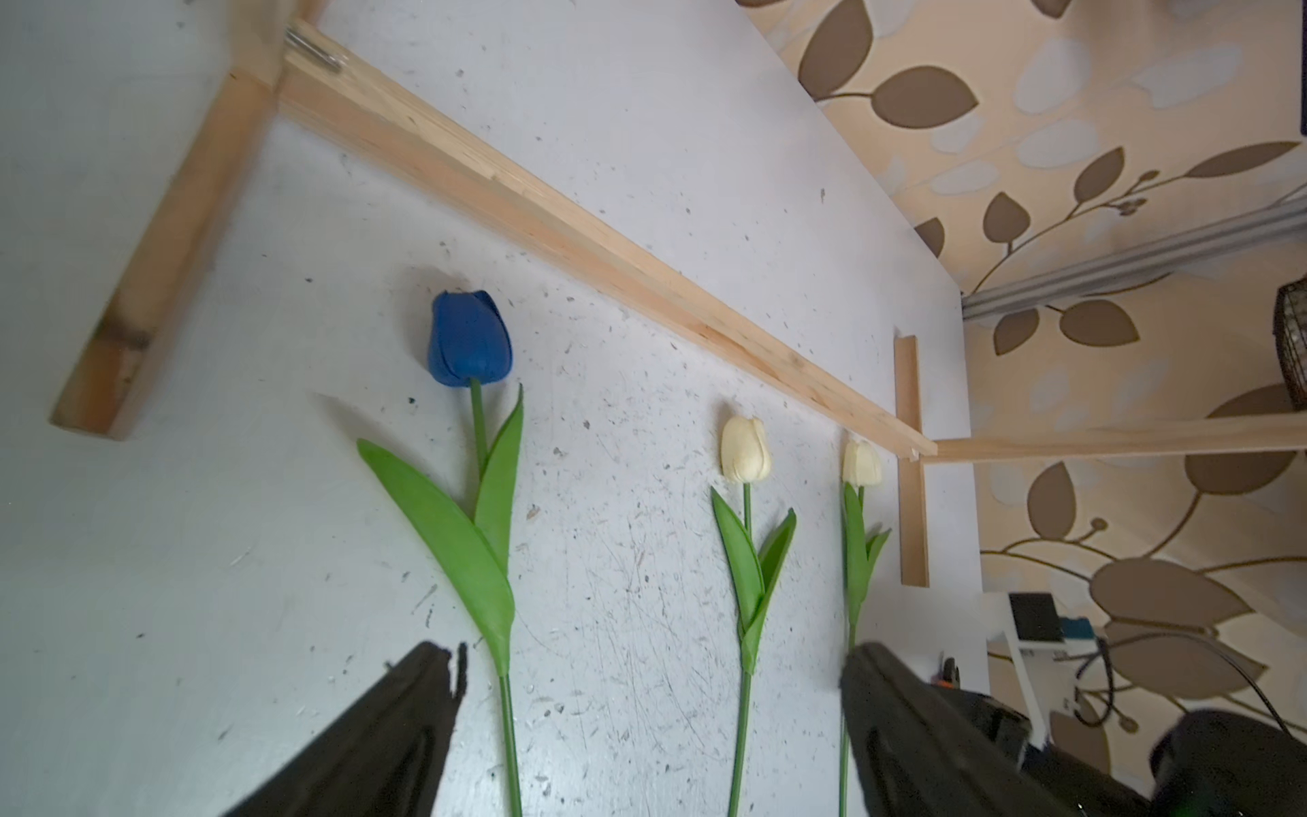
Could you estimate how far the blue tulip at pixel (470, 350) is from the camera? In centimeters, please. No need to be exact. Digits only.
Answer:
20
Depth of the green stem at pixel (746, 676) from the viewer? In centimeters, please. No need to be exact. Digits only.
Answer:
31
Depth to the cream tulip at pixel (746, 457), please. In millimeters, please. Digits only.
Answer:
309
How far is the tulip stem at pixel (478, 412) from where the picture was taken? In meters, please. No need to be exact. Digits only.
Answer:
0.21
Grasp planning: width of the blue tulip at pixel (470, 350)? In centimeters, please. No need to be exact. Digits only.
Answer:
3
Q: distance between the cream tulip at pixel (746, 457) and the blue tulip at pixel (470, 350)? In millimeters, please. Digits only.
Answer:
189
